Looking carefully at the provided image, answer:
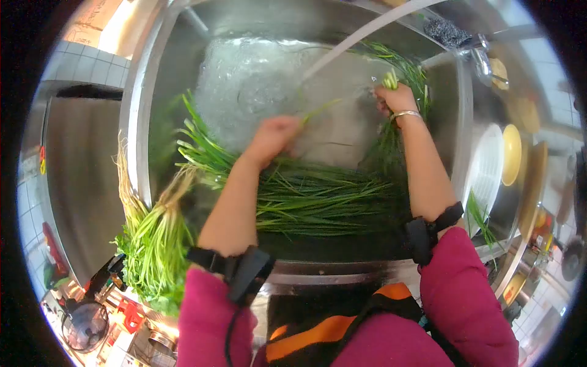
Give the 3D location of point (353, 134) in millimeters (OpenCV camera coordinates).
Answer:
(102, -123, 369)

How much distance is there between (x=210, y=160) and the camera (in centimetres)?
31.6

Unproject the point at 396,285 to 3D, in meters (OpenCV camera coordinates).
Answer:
(0.142, 0.142, 0.240)

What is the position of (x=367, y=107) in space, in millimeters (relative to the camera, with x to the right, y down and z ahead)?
(129, -178, 343)

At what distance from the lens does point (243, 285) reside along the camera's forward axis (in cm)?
17.7

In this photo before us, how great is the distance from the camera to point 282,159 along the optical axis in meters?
0.339

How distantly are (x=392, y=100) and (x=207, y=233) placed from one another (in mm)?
368

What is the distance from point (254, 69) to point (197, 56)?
0.439 ft

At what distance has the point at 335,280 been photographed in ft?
0.940

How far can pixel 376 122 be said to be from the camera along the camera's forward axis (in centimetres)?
36.3

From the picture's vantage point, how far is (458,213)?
0.751ft

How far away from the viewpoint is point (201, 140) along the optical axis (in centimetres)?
30.4

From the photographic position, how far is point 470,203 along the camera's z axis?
0.423m

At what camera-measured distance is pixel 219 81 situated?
0.905 ft
